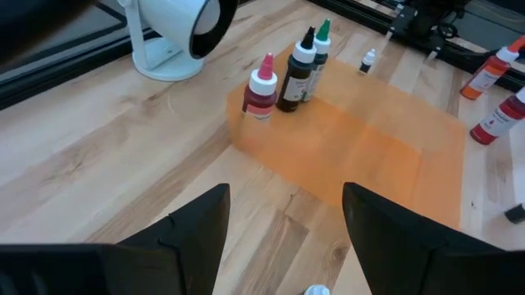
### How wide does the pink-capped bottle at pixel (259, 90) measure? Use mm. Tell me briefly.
Somewhere near 27 mm.

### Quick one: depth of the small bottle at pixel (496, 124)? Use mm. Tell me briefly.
Depth: 404 mm.

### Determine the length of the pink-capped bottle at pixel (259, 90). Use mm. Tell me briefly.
Best guess, 62 mm.

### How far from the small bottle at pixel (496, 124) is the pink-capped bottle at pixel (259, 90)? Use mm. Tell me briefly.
Straight line: 389 mm.

